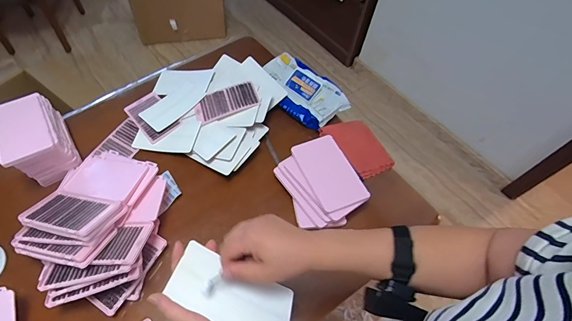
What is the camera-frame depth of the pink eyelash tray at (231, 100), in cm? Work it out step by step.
Opposite edges: (196, 114), (256, 91)
True size parallel to the image plane ≈ 17.2 cm
Size in the image = √((256 − 196)² + (114 − 91)²) = 64 px
Focal length ≈ 340 px
Distance from the camera = focal length × true size / size in the image = 340 × 17.2 / 64 = 91.4 cm
